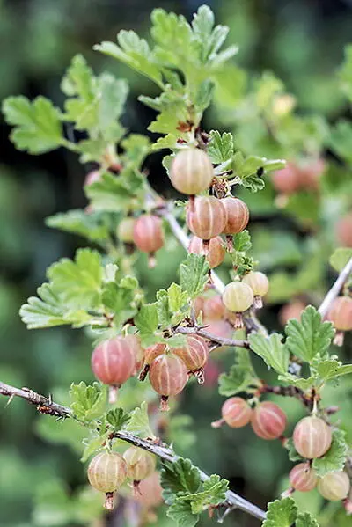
Operator: please estimate depth for the striped gooseberry at 107,474
Use mm. A rough figure will do. Answer in JSON.
Robot: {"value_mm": 408}
Operator: Find the distance between the striped gooseberry at 107,474 and the green leaf at 80,224. Use mm. A rough figure will do. Answer in JSON.
Robot: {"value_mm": 212}
Operator: need distance the spot at 214,298 to the spot at 128,186
Use mm. A rough figure will do. Answer in JSON.
Robot: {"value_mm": 101}
